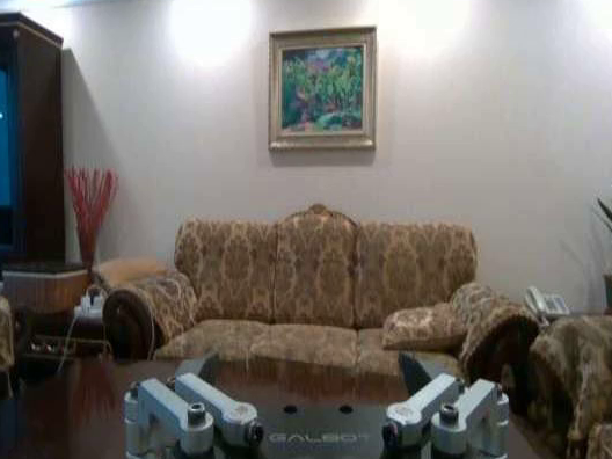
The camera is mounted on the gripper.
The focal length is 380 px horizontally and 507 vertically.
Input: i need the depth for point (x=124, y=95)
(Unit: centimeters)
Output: Close to 297.5 centimeters.
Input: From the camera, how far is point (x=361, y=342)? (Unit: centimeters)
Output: Approximately 212.2 centimeters.
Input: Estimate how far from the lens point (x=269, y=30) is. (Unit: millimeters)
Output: About 2822 millimeters from the camera.
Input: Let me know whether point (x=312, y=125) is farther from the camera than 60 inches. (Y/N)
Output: Y
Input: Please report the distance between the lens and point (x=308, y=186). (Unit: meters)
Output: I'd estimate 2.817 meters.
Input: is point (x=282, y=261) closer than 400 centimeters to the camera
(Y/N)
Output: Y
